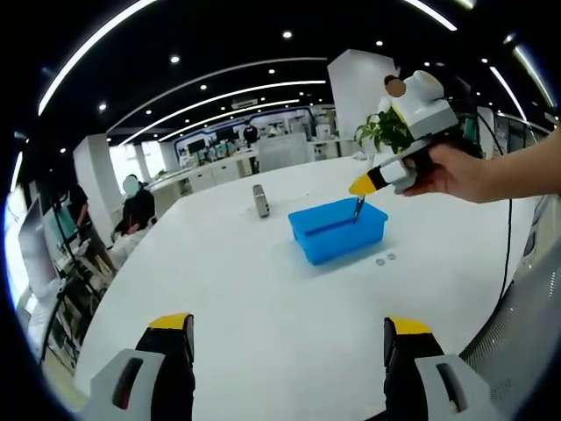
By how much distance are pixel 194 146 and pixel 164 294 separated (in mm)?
5056

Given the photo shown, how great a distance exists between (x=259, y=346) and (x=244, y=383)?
56 millimetres

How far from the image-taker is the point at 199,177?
91.67 inches

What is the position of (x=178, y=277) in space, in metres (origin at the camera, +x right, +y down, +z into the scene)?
(-0.247, 0.108, 0.345)

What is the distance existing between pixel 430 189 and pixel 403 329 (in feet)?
0.684

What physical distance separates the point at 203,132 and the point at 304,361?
5788mm

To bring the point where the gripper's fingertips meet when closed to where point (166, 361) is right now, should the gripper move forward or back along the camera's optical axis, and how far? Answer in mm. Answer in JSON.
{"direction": "back", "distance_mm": 67}

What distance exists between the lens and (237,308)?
259 millimetres

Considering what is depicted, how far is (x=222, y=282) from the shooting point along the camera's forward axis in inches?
12.42

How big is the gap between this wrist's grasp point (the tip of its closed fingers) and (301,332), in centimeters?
12.0

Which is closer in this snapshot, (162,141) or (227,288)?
(227,288)

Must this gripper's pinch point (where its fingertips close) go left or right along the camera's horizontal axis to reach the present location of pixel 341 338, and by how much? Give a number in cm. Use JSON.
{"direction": "right", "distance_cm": 5.8}

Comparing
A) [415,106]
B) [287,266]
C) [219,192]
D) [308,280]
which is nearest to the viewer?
[415,106]

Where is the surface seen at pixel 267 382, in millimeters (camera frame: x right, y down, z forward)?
(-25, 172, 153)

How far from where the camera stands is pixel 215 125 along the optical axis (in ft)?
14.591

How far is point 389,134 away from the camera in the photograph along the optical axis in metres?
0.592

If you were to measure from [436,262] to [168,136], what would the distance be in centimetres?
622.8

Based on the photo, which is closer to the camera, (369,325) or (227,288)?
(369,325)

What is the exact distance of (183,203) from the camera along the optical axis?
2.912 feet

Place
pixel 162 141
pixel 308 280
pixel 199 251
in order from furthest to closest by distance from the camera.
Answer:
1. pixel 162 141
2. pixel 199 251
3. pixel 308 280

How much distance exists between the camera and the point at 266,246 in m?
0.395

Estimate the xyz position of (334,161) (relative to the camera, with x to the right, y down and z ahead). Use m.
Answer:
(0.269, -0.407, 1.062)

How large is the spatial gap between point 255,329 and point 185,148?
5.405 m

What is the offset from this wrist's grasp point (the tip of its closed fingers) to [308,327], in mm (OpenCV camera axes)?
(19, 69, 99)

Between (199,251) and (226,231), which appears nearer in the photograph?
(199,251)

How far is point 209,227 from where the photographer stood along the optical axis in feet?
1.775

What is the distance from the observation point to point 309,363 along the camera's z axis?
169 mm
